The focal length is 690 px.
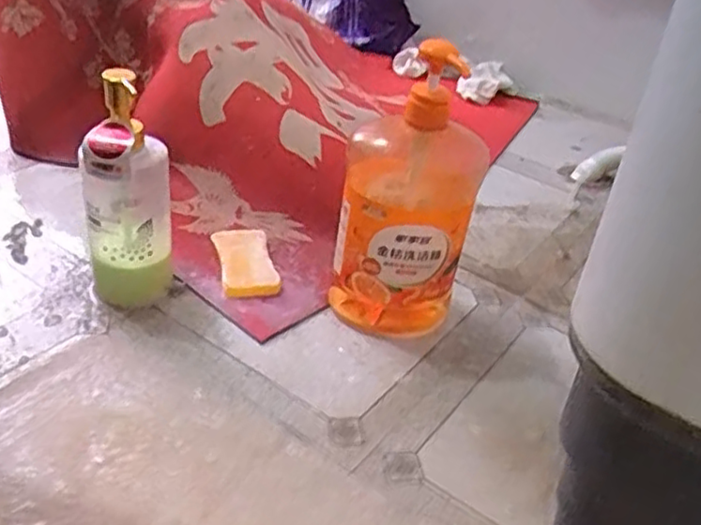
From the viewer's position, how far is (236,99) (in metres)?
0.837

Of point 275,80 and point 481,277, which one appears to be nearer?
point 481,277

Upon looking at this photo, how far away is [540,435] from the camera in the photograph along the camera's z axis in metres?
0.572

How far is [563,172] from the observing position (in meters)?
0.991

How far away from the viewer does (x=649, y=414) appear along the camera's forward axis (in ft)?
1.178

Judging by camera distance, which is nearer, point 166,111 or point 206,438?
point 206,438

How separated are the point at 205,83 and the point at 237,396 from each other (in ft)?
1.398

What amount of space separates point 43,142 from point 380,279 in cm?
52.1

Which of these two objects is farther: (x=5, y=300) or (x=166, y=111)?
(x=166, y=111)

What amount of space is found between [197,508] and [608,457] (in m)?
0.274

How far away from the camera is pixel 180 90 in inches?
33.55

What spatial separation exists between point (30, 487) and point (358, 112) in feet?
2.089

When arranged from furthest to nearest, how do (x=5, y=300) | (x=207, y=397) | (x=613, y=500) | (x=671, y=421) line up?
(x=5, y=300) → (x=207, y=397) → (x=613, y=500) → (x=671, y=421)

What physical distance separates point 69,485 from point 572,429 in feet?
1.115

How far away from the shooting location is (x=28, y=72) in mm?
889

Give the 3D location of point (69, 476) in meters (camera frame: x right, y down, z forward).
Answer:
(-0.197, 0.150, 0.486)

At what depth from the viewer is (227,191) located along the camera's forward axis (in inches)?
31.82

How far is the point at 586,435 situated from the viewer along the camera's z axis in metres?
0.416

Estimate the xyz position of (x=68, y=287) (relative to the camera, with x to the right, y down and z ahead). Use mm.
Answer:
(-269, 24, 662)

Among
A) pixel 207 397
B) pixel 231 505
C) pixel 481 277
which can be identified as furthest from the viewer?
pixel 481 277

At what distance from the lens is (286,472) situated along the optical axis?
0.513 meters

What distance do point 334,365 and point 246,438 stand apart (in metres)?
0.116

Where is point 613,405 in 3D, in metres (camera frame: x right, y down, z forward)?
(0.144, 0.078, 0.379)
